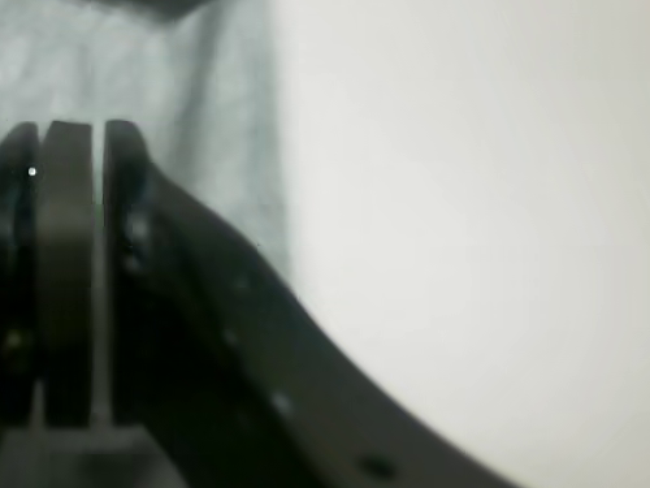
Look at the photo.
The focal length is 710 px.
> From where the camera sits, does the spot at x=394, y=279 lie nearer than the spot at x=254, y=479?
No
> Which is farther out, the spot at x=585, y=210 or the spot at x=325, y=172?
The spot at x=585, y=210
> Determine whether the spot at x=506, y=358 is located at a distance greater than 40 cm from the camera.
No
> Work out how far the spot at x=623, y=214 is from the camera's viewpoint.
19.5 cm
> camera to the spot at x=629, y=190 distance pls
19.6 cm
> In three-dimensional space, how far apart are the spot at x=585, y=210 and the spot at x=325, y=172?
6.6 cm
